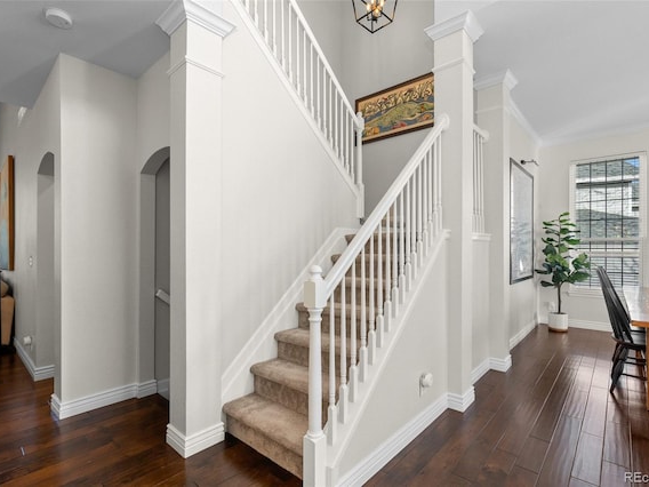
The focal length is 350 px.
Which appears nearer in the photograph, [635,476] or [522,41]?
[635,476]

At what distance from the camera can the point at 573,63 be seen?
3.29 m

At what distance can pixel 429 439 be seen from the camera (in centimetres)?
225

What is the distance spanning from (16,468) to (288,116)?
2.86 metres

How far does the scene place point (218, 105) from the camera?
232 centimetres

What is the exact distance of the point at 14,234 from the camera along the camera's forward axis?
427cm

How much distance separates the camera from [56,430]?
247cm

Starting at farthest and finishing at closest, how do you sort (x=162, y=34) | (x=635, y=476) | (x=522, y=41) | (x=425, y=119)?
(x=425, y=119)
(x=522, y=41)
(x=162, y=34)
(x=635, y=476)

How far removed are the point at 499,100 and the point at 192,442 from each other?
3.97 meters

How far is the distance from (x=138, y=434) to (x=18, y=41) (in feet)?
9.33

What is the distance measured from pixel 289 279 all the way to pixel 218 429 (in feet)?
3.75

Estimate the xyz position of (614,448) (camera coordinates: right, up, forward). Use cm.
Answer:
(176, -124, 209)

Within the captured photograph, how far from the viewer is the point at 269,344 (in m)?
2.65

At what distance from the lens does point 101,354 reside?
2874 mm

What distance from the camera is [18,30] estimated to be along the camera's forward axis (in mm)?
2388

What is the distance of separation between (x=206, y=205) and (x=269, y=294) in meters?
0.83

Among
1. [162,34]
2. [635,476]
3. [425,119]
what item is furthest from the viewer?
[425,119]

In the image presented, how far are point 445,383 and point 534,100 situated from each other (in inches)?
136

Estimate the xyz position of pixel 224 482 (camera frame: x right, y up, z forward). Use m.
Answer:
(-0.53, -1.26, 1.87)

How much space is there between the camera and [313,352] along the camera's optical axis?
1672 millimetres

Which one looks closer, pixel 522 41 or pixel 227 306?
pixel 227 306

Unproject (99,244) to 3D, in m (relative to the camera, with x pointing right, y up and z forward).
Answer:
(-1.80, -0.01, 2.87)
